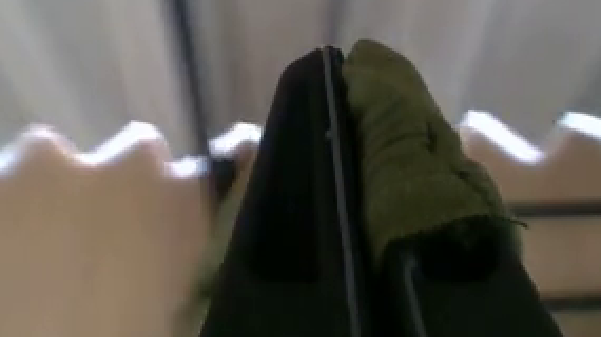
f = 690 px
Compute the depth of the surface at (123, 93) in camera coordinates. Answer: 1130mm
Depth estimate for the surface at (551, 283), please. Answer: 1169mm
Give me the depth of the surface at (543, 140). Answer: 1232mm
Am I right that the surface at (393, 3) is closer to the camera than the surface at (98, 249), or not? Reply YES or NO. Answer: YES
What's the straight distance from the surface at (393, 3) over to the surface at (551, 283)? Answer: 569mm
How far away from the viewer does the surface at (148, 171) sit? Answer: 1247mm
